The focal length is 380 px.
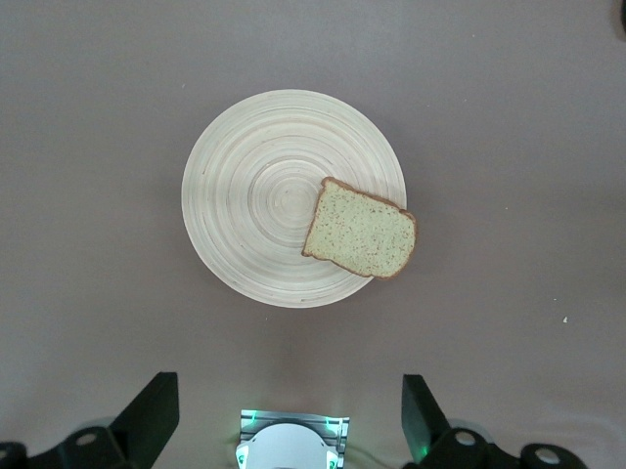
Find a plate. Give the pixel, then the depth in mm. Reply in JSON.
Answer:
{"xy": [256, 203], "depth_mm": 531}

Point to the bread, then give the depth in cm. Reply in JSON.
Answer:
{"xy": [360, 242], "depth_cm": 51.1}

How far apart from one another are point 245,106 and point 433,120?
24.7 centimetres

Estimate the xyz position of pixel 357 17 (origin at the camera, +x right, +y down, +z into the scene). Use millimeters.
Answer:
(51, -272, 461)

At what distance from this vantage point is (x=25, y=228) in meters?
0.554

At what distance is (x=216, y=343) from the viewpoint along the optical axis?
0.627 metres

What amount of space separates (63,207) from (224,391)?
39.3 centimetres

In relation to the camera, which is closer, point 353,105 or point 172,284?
point 353,105

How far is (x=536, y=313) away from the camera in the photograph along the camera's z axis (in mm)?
606

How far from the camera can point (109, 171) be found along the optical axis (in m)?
0.527

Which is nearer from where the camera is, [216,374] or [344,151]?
[344,151]

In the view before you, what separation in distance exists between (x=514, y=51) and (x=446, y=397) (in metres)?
0.552

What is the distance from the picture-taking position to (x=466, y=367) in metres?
0.644

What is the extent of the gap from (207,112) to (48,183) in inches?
9.97

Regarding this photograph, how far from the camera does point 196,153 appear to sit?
0.483 metres

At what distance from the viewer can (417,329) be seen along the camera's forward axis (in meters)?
0.618

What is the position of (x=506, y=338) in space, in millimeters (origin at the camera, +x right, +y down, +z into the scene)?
(314, 166, 623)

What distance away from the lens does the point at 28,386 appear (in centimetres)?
65.7

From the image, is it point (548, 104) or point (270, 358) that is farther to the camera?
point (270, 358)
